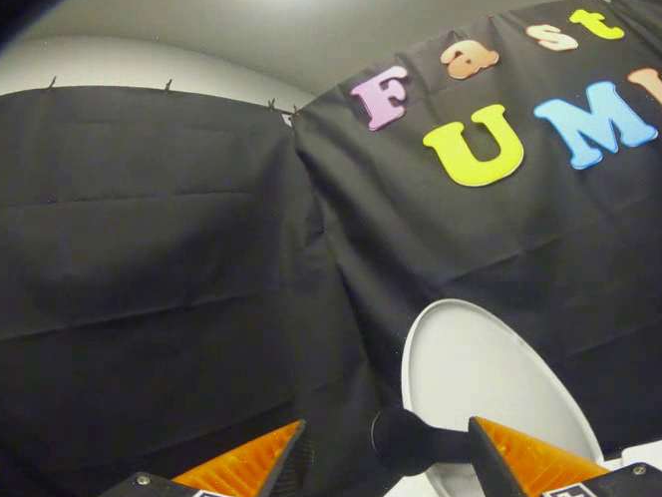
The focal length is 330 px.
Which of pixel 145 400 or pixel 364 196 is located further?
pixel 364 196

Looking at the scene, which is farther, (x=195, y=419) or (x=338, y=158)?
(x=338, y=158)

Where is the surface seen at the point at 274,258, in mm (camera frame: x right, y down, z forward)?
(-184, 36, 1051)

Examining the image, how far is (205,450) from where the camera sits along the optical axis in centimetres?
67.3

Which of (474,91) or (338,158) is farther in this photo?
(338,158)

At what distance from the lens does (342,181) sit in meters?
1.148

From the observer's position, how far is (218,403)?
0.761 m

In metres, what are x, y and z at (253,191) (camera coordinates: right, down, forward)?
(-0.274, -0.232, 1.113)

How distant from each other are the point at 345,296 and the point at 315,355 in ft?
0.851

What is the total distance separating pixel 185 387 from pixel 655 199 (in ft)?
4.861

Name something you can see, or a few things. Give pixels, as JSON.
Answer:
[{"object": "toilet lid", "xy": [480, 368]}]

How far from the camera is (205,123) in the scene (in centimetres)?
110.6

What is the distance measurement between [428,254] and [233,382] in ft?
2.380

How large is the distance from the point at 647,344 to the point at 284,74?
2657 millimetres

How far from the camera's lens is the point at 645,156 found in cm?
62.1

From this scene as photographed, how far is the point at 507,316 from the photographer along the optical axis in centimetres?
83.2

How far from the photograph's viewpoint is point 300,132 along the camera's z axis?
1334 mm

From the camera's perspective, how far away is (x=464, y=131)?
964 millimetres
